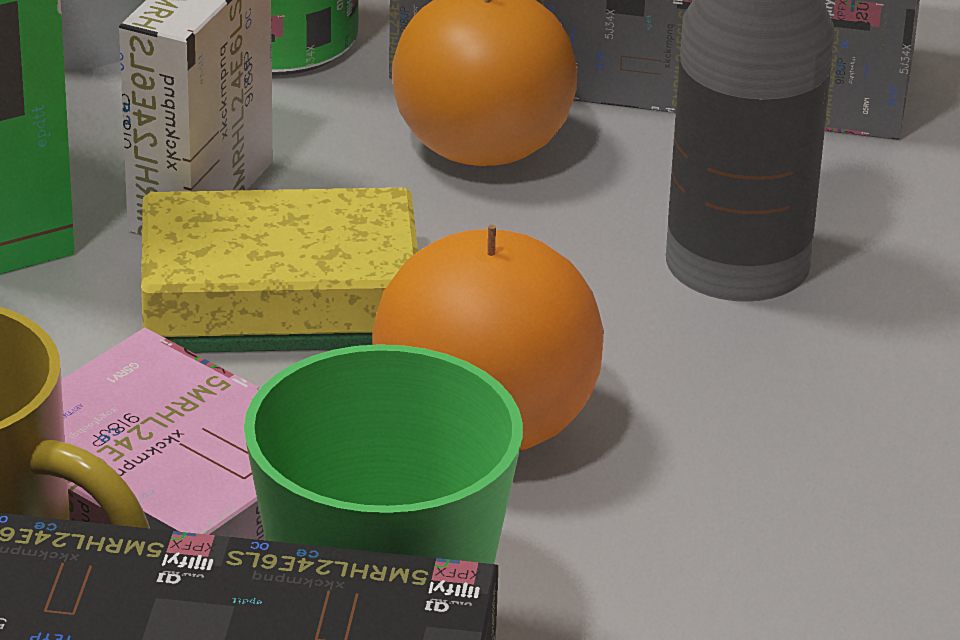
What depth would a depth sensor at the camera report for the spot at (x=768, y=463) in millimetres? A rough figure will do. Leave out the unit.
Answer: 1037
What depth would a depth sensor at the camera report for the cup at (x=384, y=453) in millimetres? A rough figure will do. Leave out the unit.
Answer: 954
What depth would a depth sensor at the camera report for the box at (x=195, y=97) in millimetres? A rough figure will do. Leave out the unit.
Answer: 1099
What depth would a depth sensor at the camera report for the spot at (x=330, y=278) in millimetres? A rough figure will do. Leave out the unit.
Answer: 1069
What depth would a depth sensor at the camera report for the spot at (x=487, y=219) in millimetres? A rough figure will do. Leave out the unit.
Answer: 1151
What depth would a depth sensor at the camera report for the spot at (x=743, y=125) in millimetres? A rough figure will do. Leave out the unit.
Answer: 1072
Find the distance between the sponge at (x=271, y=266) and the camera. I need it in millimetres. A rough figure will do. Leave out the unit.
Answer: 1074
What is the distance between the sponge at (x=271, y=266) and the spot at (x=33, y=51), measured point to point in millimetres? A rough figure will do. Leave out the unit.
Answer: 107
